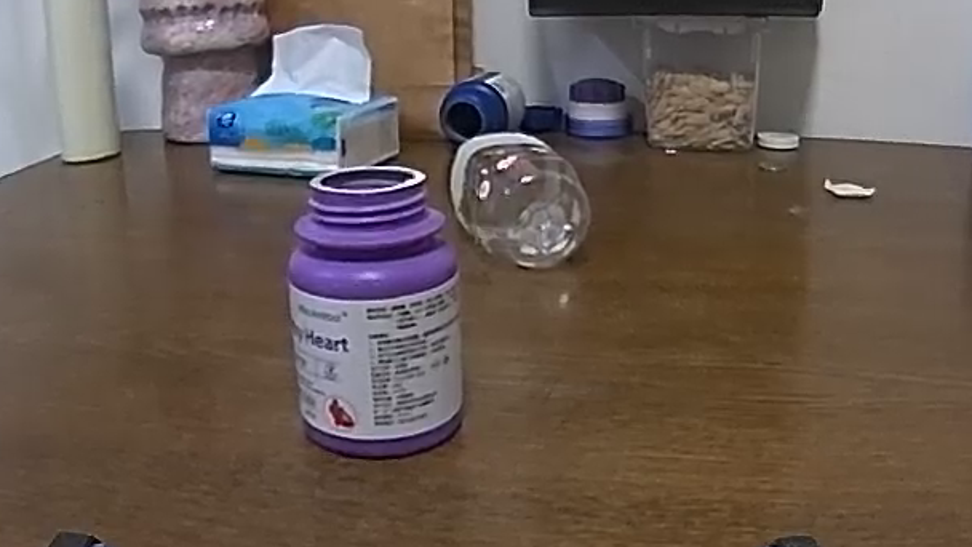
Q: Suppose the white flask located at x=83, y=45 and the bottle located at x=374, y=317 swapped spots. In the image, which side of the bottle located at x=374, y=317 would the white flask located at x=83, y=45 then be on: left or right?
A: right
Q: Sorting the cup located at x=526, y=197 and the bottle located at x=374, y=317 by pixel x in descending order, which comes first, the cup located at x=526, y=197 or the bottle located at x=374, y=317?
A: the cup
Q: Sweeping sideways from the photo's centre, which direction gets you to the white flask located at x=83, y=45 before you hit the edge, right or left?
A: left
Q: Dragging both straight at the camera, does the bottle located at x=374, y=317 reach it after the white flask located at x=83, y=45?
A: no
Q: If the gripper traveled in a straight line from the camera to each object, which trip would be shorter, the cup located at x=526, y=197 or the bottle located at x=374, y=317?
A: the bottle
